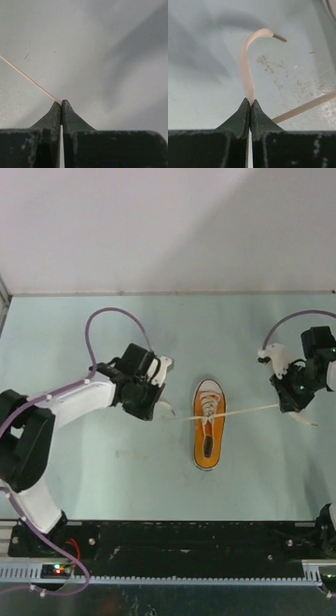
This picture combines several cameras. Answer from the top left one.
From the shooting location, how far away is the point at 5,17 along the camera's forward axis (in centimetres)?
16.9

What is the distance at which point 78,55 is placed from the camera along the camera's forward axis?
0.19m

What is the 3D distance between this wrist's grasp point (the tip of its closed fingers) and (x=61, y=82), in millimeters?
62

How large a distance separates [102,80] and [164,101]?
0.09 meters

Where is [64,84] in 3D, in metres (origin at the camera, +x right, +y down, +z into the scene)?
(-0.027, 0.001, 0.207)

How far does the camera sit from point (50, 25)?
175mm

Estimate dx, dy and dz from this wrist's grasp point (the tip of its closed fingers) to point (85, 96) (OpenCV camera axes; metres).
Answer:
(0.024, -0.001, 0.067)

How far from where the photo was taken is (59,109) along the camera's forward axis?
11.1cm

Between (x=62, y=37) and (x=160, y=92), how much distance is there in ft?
0.48

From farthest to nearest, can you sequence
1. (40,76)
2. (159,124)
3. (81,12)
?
(159,124) → (40,76) → (81,12)

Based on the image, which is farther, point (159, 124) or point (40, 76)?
point (159, 124)

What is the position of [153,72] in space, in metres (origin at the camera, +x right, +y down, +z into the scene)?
(0.087, -0.014, 0.204)

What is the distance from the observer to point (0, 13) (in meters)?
0.17

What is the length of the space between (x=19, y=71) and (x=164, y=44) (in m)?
0.18

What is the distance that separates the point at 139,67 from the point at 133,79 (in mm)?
16

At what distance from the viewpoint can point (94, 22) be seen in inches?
6.95

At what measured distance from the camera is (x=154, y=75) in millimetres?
206

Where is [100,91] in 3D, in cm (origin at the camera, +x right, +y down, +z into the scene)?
(2.2, 1.1, 21.3)

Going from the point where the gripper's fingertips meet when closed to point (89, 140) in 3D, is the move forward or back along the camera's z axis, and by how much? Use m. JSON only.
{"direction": "back", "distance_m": 0.115}

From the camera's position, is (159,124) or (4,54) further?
(159,124)

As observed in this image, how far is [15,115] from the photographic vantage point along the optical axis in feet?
0.74

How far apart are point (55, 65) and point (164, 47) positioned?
13.2cm

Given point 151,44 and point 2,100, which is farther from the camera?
point 2,100

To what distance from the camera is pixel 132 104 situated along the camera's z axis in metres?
0.22

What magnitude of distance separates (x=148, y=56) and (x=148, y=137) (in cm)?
17.8

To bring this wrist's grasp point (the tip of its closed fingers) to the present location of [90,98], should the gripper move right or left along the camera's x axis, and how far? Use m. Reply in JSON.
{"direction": "right", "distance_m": 0.031}

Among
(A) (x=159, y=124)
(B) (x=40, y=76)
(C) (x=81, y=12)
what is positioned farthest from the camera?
(A) (x=159, y=124)
